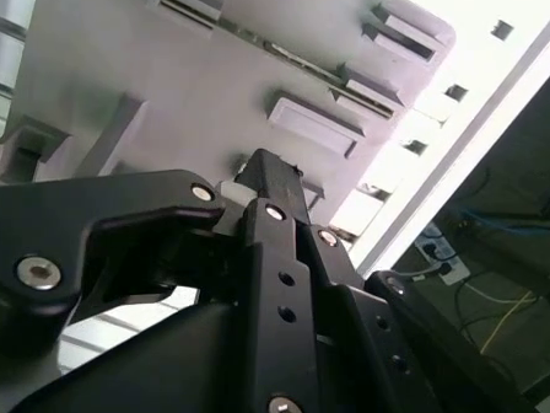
In this image, which is closer: point <325, 322> or point <220, 97>?
1) point <220, 97>
2) point <325, 322>
2
Point <506, 365> is further than point <447, 371> by how much?
1) 1541mm
2) 6964mm
3) 725mm
4) 3276mm
1
how far away is point <542, 39> from the camera in this shot
1) 408mm
2) 283mm
2
How far back from the lens is point <499, 6>?
1) 272mm
2) 423mm
1
Tell me the distance from the viewpoint to point <178, 403>.
1) 138mm
2) 68mm
3) 33mm
2
Tell me the distance between point <542, 39> and point <447, 371>.
1) 133mm
2) 246mm
2
